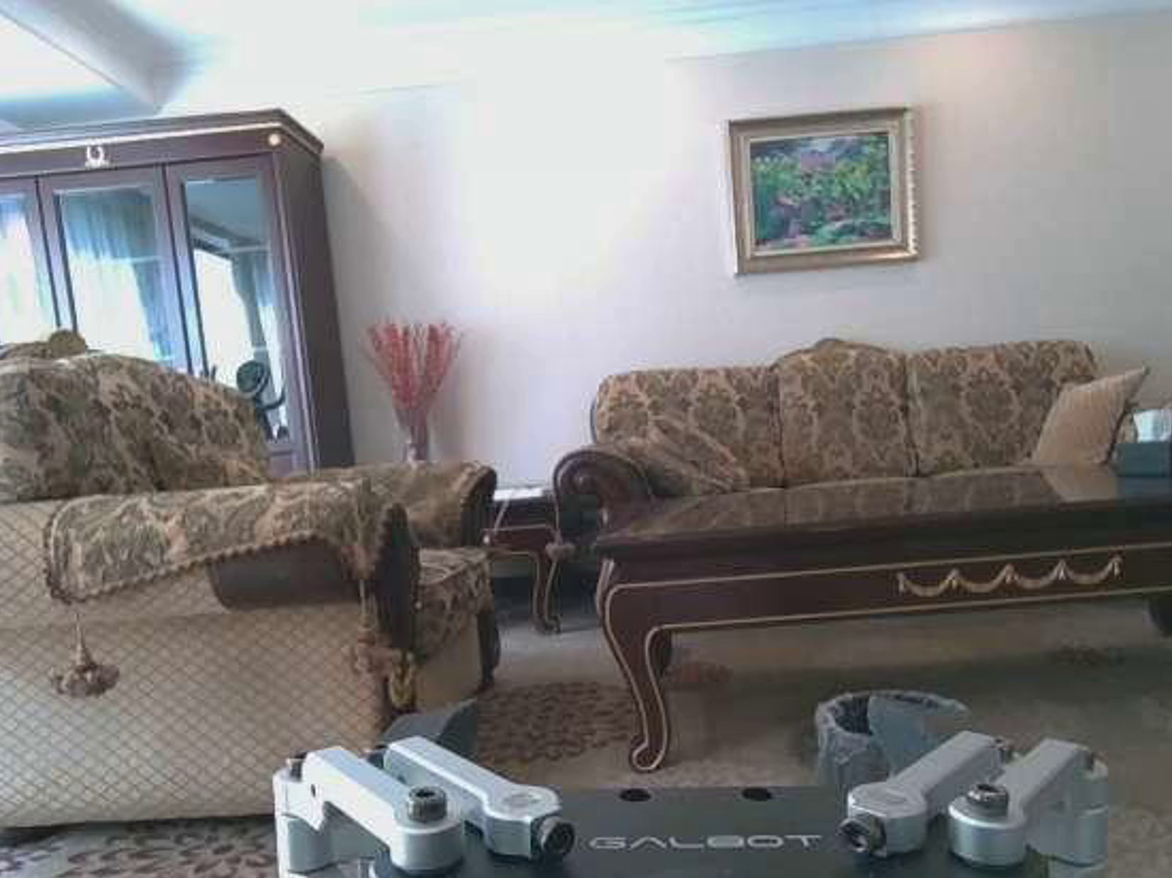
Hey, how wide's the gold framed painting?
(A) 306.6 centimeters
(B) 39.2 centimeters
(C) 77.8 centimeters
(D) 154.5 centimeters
C
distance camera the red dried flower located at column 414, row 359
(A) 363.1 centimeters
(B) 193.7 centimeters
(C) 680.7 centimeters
A
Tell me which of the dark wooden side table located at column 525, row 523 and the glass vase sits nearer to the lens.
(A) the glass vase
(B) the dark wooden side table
B
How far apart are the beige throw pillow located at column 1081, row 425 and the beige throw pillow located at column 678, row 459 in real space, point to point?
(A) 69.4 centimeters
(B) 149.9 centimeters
B
